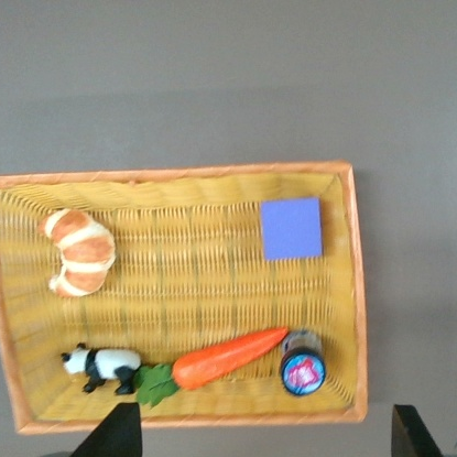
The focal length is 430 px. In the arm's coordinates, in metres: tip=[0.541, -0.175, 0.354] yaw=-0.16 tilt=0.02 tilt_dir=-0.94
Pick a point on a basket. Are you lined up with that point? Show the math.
Basket: pixel (191, 285)
Where the gripper would land: (280, 291)
Error right in the picture ≈ -0.108 m
Error up in the picture ≈ 0.010 m
Picture right, in the arm's axes = (cos(yaw), sin(yaw)) = (cos(-0.16), sin(-0.16)) = (0.987, -0.159)
Picture up, in the arm's axes = (-sin(yaw), cos(yaw)) = (0.159, 0.987)
Move = error right · picture right + error up · picture up = -0.108 · (0.987, -0.159) + 0.010 · (0.159, 0.987) = (-0.105, 0.027) m
Goal = tip + move = (0.541, -0.175) + (-0.105, 0.027) = (0.436, -0.148) m
Distance to move = √((-0.105)² + 0.027²) = 0.108 m
Lined up (within 0.02 m)? 0.108 ≥ 0.02, so no
